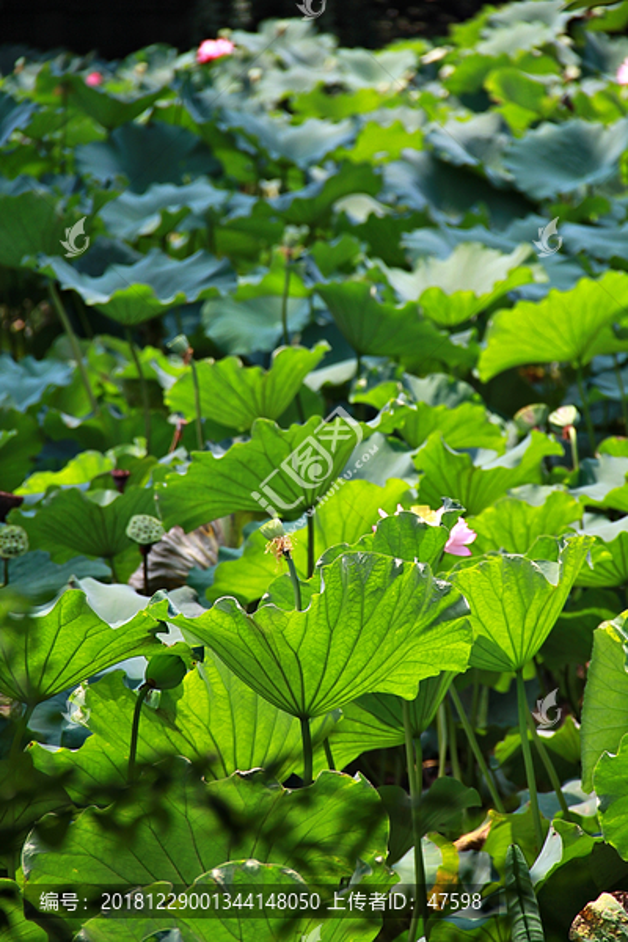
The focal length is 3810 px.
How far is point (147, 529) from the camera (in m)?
6.79
